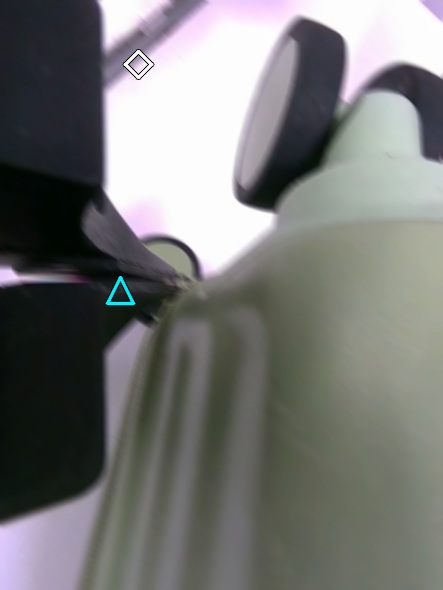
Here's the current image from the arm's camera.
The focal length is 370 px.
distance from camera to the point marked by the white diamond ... 13.4 inches
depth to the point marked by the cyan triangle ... 3.4 inches
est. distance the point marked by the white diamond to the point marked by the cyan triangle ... 13.4 inches
